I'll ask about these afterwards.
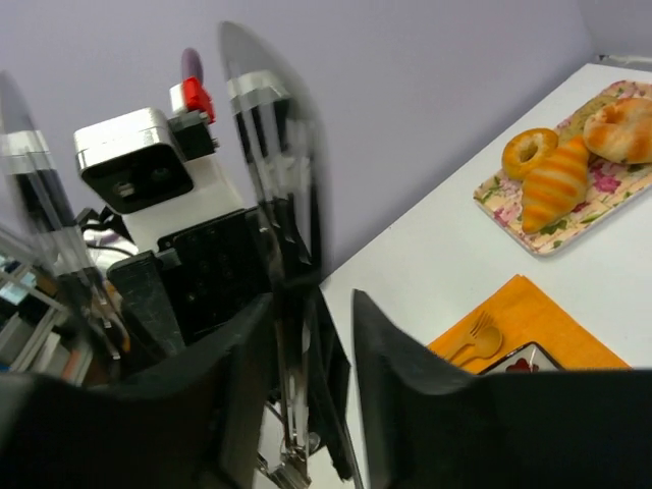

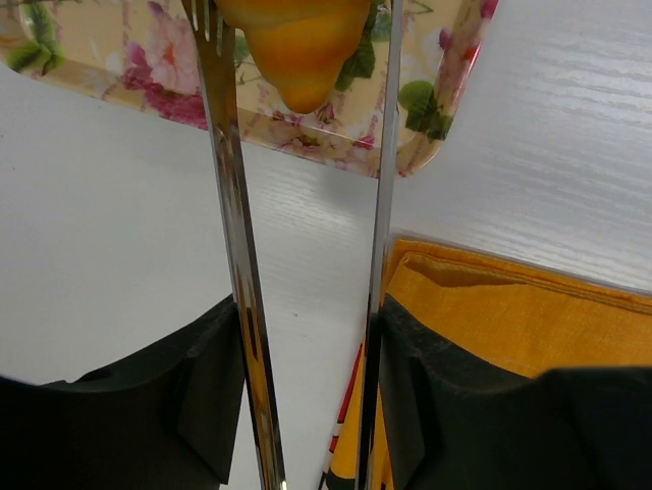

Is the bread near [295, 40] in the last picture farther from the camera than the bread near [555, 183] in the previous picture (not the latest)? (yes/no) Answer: no
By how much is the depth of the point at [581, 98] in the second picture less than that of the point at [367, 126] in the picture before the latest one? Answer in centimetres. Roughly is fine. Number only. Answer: 61
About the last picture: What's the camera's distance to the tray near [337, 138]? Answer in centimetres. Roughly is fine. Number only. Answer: 18
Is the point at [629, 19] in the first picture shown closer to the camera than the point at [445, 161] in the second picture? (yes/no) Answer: no
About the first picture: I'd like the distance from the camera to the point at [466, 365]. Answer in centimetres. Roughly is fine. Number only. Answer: 52
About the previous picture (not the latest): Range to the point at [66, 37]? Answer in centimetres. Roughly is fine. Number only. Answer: 61
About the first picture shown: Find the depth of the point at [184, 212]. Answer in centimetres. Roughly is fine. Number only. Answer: 21
